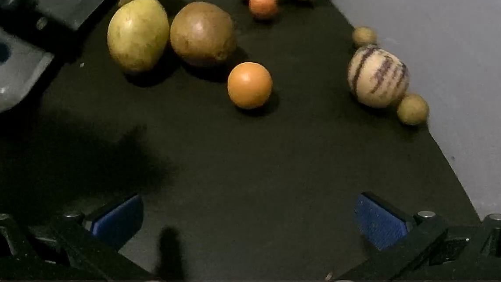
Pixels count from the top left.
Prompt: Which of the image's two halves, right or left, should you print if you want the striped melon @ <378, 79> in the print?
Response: Right.

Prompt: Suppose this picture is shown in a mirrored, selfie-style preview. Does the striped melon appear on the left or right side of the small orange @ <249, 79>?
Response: Left.

